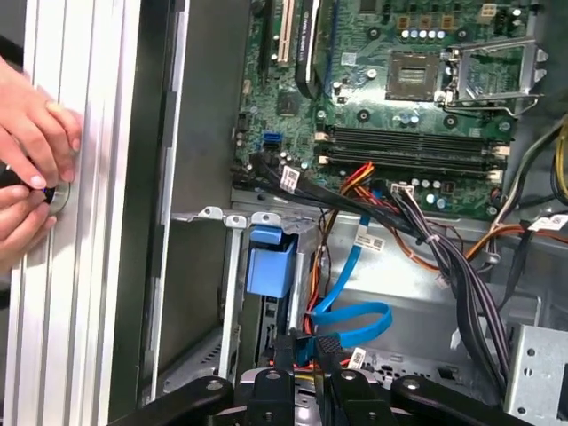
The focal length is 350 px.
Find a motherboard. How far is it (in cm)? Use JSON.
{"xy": [411, 88], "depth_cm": 31.0}
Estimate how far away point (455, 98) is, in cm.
30.1
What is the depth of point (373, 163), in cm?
30.8
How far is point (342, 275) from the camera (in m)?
0.291
